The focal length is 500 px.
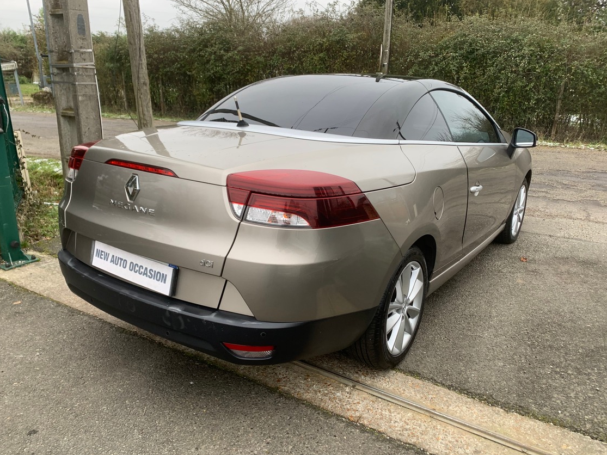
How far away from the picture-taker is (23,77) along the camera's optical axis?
3764 cm

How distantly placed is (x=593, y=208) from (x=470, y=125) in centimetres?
360

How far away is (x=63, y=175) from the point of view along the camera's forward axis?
5.67 meters

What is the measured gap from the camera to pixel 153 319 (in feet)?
7.08

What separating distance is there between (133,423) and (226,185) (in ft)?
3.78

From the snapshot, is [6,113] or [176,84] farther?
[176,84]

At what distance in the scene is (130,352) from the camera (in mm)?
2779

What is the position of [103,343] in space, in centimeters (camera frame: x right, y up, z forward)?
(-115, -67, 286)

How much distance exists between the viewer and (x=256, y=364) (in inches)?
82.0

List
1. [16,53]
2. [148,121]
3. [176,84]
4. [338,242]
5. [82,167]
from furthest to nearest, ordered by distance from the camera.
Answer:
[16,53] > [176,84] > [148,121] > [82,167] > [338,242]

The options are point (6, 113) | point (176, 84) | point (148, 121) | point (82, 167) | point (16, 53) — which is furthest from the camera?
point (16, 53)

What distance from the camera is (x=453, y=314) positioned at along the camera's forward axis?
11.1 feet

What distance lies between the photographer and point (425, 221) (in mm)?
2567

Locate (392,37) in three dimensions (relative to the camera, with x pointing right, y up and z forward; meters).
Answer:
(2.46, 5.28, 13.92)

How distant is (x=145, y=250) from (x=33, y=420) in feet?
3.03

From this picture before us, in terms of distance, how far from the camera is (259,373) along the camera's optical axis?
2641 millimetres

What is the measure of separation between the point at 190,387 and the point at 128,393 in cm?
30

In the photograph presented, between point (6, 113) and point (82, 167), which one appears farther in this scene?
point (6, 113)

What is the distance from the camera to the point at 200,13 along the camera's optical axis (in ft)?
68.7

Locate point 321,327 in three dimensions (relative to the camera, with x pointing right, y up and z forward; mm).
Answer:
(75, -420, 2092)

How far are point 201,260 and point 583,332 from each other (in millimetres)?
2507

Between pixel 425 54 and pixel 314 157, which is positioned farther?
pixel 425 54

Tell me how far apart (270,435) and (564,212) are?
527 cm
